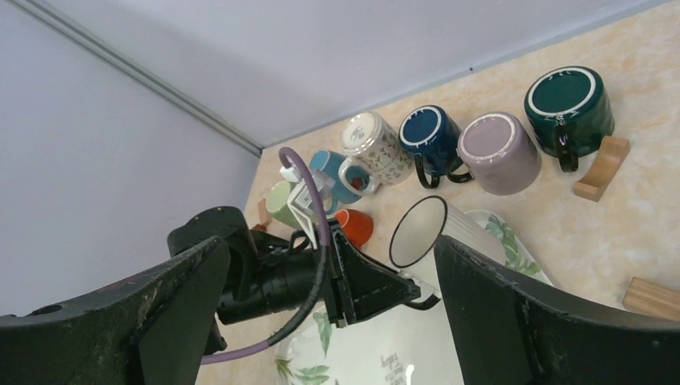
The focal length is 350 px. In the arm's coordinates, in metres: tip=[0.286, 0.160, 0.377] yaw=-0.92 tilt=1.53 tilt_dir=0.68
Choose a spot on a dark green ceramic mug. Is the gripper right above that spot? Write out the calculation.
Dark green ceramic mug: pixel (568, 107)
Spot straight below the gripper: (543, 371)
Error right in the picture ≈ 0.134 m
Error up in the picture ≈ 0.245 m
Picture right, in the arm's axes = (cos(yaw), sin(yaw)) = (cos(-0.92), sin(-0.92)) = (0.606, -0.796)
Picture up, in the arm's axes = (-sin(yaw), cos(yaw)) = (0.796, 0.606)
Move = error right × picture right + error up × picture up = 0.134 × (0.606, -0.796) + 0.245 × (0.796, 0.606) = (0.276, 0.042) m
New position = tip + move = (0.286, 0.160) + (0.276, 0.042) = (0.562, 0.202) m
Length of the move = √(0.276² + 0.042²) = 0.279 m
Lined up (within 0.02 m)? 0.279 ≥ 0.02, so no
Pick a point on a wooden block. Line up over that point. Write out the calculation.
Wooden block: pixel (615, 148)
Spot straight below the gripper: (543, 371)
Error right in the picture ≈ 0.161 m
Error up in the picture ≈ 0.214 m
Picture right, in the arm's axes = (cos(yaw), sin(yaw)) = (cos(-0.92), sin(-0.92)) = (0.606, -0.796)
Picture up, in the arm's axes = (-sin(yaw), cos(yaw)) = (0.796, 0.606)
Move = error right × picture right + error up × picture up = 0.161 × (0.606, -0.796) + 0.214 × (0.796, 0.606) = (0.268, 0.002) m
New position = tip + move = (0.286, 0.160) + (0.268, 0.002) = (0.554, 0.162) m
Length of the move = √(0.268² + 0.002²) = 0.268 m
Lined up before moving (within 0.02 m)? 0.268 ≥ 0.02, so no
